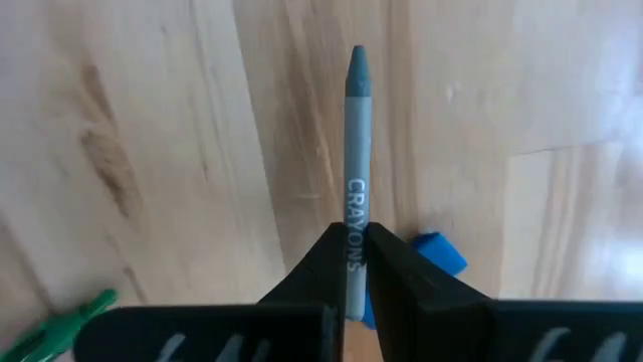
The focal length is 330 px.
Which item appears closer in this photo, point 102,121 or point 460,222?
point 102,121

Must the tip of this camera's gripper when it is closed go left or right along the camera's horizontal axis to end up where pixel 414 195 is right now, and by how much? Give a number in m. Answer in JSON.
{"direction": "right", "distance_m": 0.021}

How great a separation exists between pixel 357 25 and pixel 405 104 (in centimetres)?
2.9

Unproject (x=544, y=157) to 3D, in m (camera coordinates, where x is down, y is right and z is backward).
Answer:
(-0.009, 0.080, -0.119)

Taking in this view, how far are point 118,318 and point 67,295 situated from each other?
0.384ft

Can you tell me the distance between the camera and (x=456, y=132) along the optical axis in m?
0.113

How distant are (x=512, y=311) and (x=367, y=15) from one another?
9.1 centimetres

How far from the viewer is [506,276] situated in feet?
0.444

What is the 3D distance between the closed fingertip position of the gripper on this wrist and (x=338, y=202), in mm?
15

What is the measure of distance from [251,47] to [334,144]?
4.0 cm

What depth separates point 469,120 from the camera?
0.367 ft

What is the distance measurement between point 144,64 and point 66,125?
32 mm

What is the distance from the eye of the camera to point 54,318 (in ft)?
0.403

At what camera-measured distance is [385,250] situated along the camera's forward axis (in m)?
0.083

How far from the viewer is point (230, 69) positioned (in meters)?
0.100

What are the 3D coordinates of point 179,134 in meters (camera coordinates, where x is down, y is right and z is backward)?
(-0.015, -0.048, -0.105)

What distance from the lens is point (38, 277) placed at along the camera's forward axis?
0.117 meters

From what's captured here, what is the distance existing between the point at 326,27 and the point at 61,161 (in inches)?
3.73

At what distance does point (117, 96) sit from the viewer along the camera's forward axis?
0.099m

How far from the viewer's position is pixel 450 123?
11.2 cm

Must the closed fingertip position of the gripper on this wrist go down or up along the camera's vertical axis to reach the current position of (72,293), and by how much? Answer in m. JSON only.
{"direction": "down", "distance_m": 0.023}

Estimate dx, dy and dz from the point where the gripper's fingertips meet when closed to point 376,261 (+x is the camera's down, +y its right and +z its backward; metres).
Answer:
(0.002, 0.002, 0.024)

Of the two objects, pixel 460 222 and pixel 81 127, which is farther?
pixel 460 222

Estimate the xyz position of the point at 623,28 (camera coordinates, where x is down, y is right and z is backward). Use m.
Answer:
(-0.050, 0.097, -0.106)

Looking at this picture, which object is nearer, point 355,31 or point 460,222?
point 355,31
